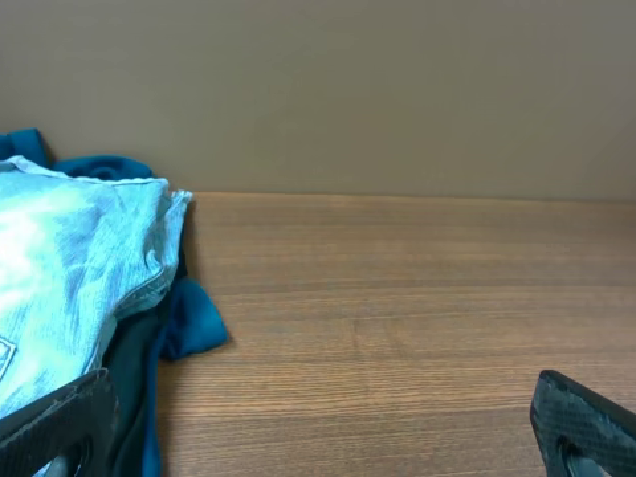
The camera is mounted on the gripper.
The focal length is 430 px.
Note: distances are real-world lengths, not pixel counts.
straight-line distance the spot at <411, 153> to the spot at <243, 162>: 9 inches
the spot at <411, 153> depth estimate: 24 inches
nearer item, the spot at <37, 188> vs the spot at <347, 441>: the spot at <347, 441>
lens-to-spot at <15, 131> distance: 22 inches
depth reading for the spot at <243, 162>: 24 inches
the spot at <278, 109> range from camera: 22 inches
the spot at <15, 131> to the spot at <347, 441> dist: 22 inches
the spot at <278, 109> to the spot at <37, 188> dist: 11 inches
